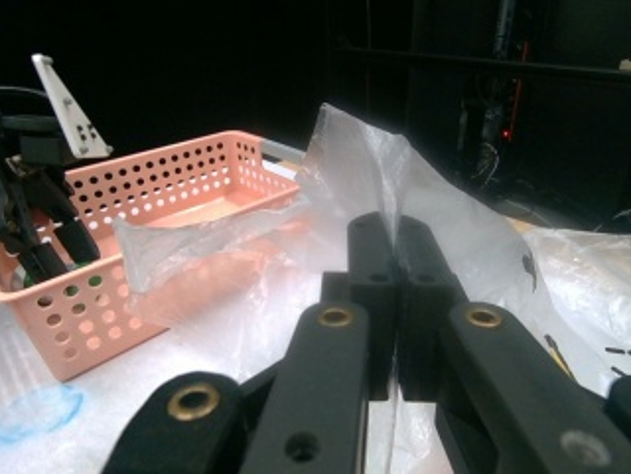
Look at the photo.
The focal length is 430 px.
### Where along the depth axis is point (537,111), counting from the camera?
(A) 0.8 m
(B) 2.7 m
(C) 1.8 m
(D) 1.2 m
(C) 1.8 m

### Say whether point (464,119) is located less than 1 m from the camera that shot this.
(A) Yes
(B) No
(B) No

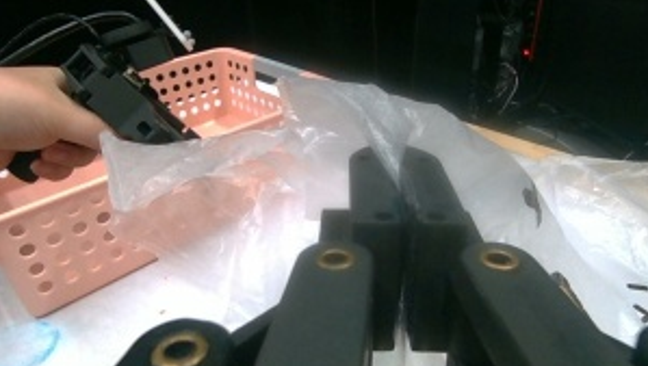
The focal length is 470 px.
### Where along the depth axis is point (9,358), counting from the camera?
(A) 0.3 m
(B) 0.2 m
(A) 0.3 m

### Say whether point (467,111) is located less than 0.9 m from the camera that shot this.
(A) No
(B) Yes
(A) No

